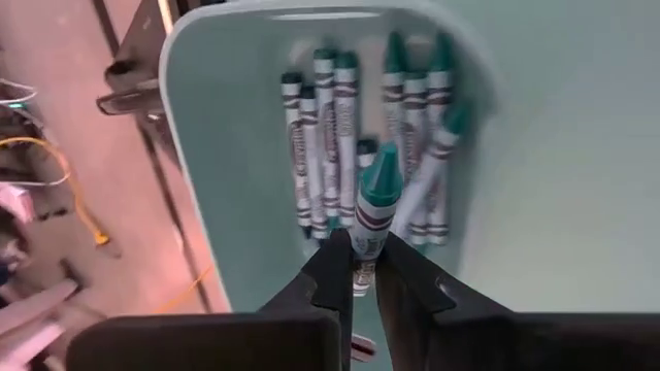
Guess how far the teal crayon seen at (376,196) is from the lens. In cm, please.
~7.7 cm

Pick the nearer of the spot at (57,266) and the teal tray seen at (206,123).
The teal tray seen at (206,123)

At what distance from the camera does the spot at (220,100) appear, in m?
~0.128 m

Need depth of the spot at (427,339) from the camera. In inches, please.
~2.6 in

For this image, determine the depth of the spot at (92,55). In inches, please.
~52.2 in

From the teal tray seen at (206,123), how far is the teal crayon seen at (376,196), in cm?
~8.1 cm

